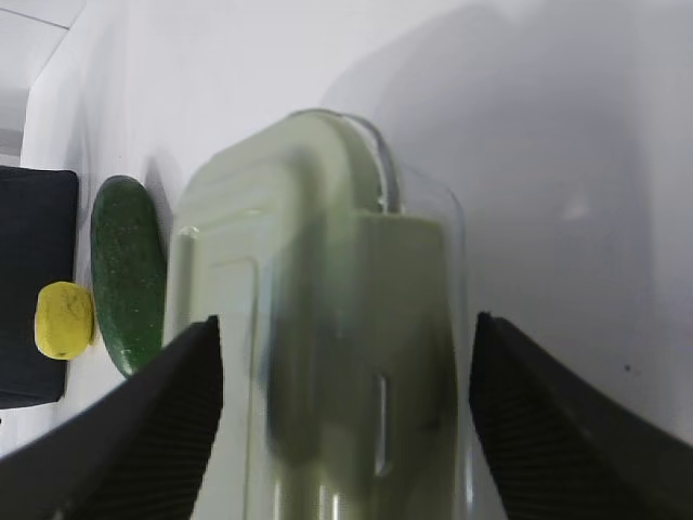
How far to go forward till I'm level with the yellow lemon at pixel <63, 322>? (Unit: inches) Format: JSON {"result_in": 11.0}
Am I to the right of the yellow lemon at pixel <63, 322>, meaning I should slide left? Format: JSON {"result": true}
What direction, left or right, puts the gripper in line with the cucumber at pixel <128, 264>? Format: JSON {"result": "left"}
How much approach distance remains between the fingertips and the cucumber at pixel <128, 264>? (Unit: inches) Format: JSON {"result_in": 7.2}
